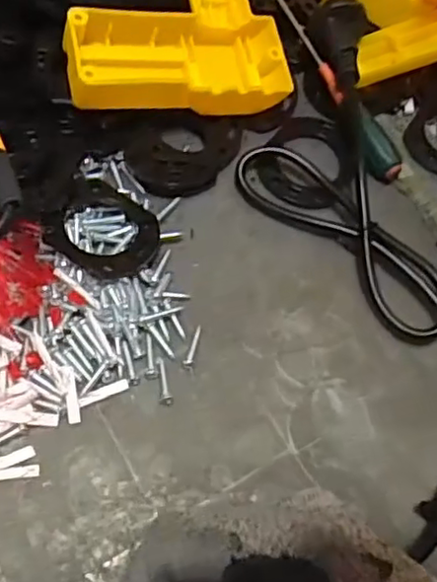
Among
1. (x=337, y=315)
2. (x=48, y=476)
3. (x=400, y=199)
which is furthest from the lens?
(x=400, y=199)

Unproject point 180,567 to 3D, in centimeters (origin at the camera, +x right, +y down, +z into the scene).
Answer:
(-1.1, 7.9, 18.5)

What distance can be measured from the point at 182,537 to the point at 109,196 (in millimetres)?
198

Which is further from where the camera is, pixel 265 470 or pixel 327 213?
pixel 327 213

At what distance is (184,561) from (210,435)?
0.115 meters

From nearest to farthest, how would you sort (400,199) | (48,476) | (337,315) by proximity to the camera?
1. (48,476)
2. (337,315)
3. (400,199)

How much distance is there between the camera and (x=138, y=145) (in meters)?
0.348

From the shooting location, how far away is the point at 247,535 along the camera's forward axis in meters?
0.187

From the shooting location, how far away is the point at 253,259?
1.108 feet

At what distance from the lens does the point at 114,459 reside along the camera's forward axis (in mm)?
291

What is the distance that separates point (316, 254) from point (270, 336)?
52 mm

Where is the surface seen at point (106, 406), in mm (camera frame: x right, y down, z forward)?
(-53, 54, 299)

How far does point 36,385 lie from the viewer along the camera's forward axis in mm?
294

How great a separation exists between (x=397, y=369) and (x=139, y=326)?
0.414 ft

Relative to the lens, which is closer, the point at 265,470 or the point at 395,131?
the point at 265,470

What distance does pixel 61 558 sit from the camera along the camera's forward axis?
0.272 m

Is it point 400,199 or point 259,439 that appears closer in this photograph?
point 259,439

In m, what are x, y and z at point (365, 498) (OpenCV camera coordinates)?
(0.065, 0.092, 0.291)

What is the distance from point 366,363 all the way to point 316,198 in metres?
0.093

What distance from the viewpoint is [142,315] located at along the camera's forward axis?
0.316 m

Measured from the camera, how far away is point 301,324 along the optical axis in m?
0.325

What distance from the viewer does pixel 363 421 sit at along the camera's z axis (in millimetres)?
308

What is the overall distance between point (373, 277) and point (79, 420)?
159 millimetres
